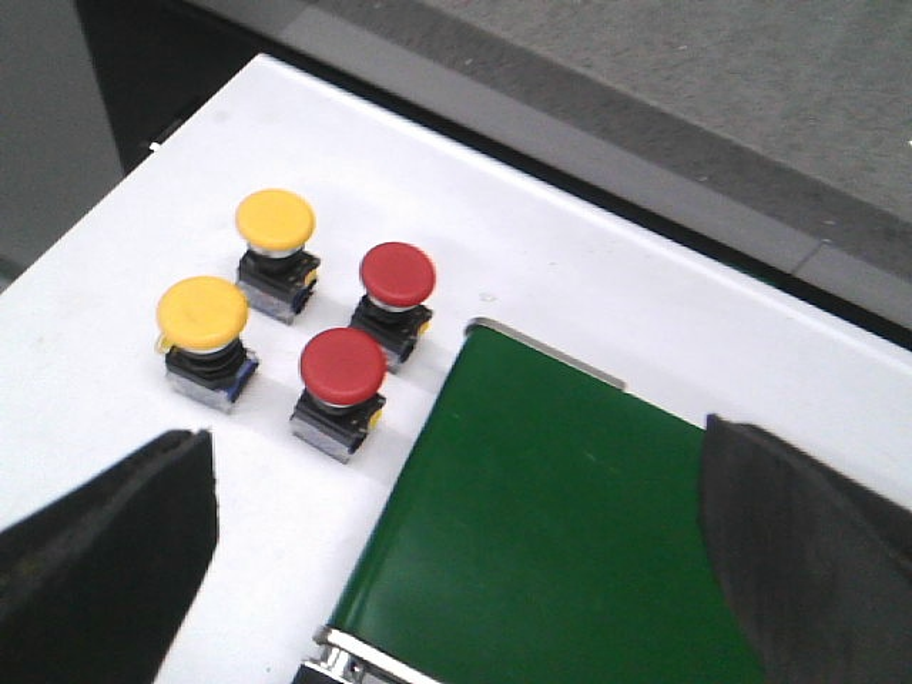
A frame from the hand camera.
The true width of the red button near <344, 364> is 0.036 metres.
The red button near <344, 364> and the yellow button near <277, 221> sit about 0.084 metres from each other.
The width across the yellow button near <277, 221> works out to 0.036 metres.
